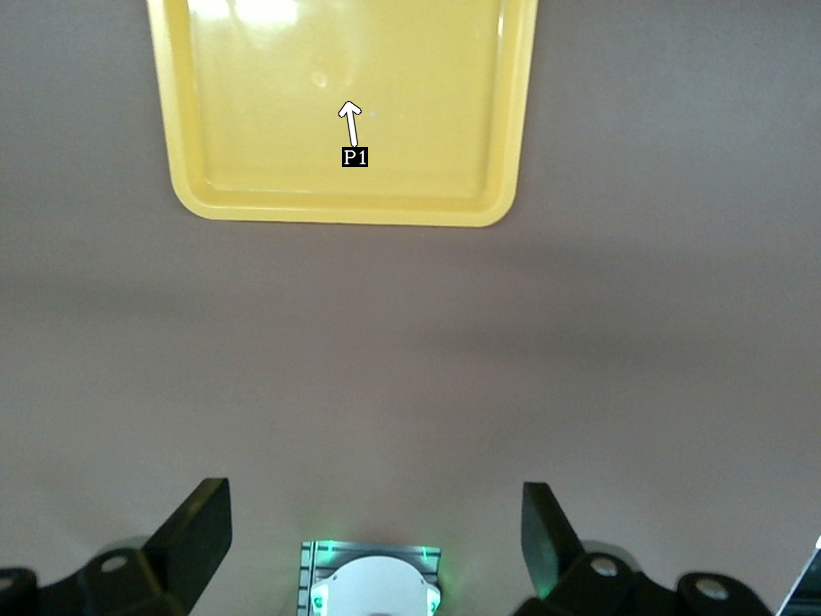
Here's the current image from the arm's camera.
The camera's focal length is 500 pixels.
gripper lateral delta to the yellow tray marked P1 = Left 5.0 cm
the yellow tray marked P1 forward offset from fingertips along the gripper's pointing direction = 34.5 cm
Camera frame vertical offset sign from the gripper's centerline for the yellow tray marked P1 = Up
